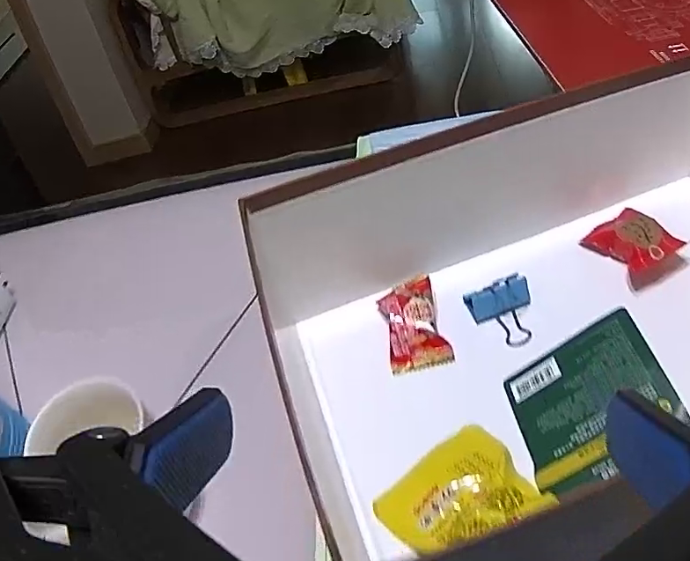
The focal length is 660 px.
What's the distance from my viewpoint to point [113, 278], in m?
Close to 0.57 m.
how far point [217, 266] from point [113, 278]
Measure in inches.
Roughly 4 in in a straight line.
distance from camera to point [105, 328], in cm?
It's roughly 53 cm from the lens.
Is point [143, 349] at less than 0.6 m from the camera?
yes
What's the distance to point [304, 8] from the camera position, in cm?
Roughly 193 cm.
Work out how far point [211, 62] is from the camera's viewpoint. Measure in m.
About 2.04 m from the camera.
